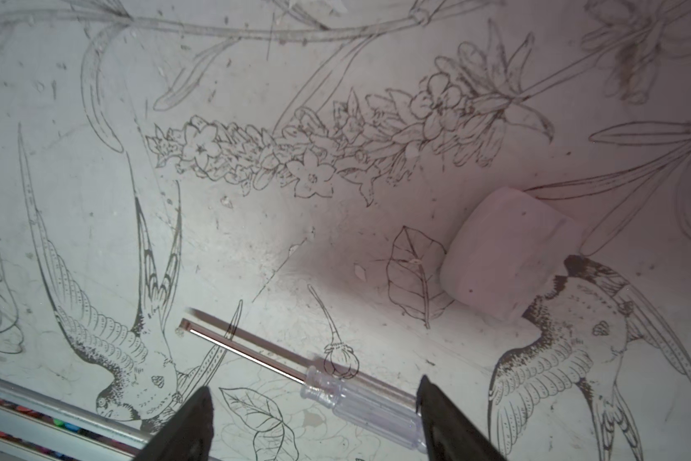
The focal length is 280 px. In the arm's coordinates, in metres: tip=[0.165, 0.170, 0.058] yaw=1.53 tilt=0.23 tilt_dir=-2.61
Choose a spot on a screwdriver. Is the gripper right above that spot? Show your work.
Screwdriver: pixel (365, 402)
Spot straight below the gripper: (325, 318)
Gap right in the image ≈ 0.023 m
Gap up in the image ≈ -0.044 m
Image right, in the arm's axes = (cos(yaw), sin(yaw)) = (cos(1.53), sin(1.53)) = (0.041, 0.999)
Image up, in the arm's axes = (-sin(yaw), cos(yaw)) = (-0.999, 0.041)
Move = gap right × image right + gap up × image up = 0.023 × (0.041, 0.999) + (-0.044) × (-0.999, 0.041) = (0.045, 0.021) m
Goal = tip + move = (0.165, 0.170) + (0.045, 0.021) = (0.210, 0.191) m
Distance to move = √(0.045² + 0.021²) = 0.050 m
Lined up (within 0.02 m)? 0.050 ≥ 0.02, so no
